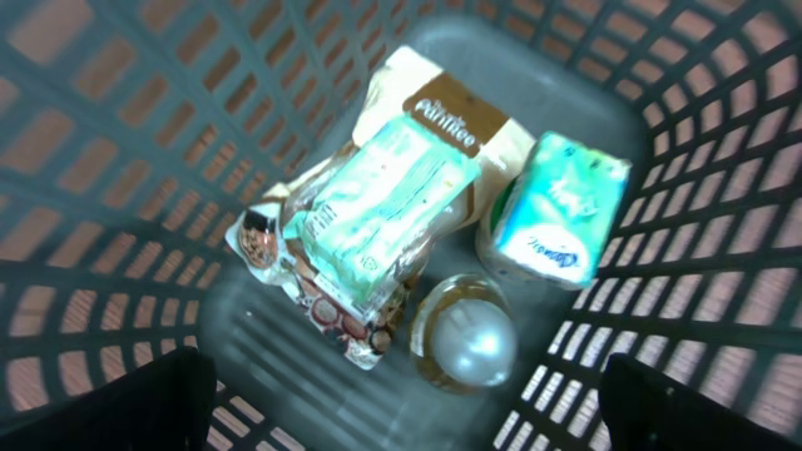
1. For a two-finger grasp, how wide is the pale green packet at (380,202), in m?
0.073
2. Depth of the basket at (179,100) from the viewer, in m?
0.192
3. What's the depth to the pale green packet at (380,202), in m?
0.277
